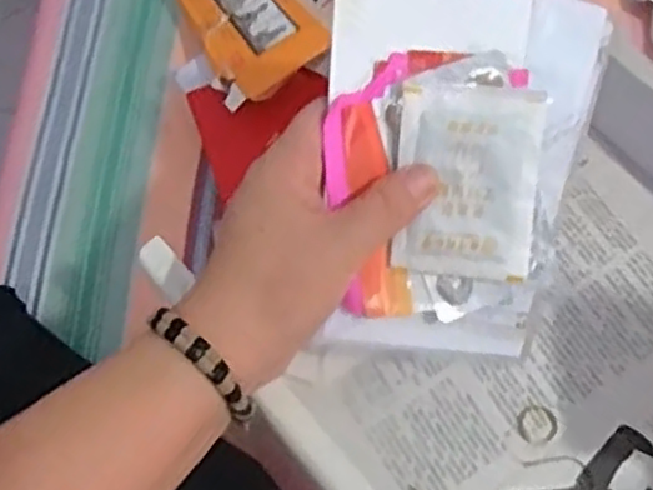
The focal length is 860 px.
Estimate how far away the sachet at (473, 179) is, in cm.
37.2
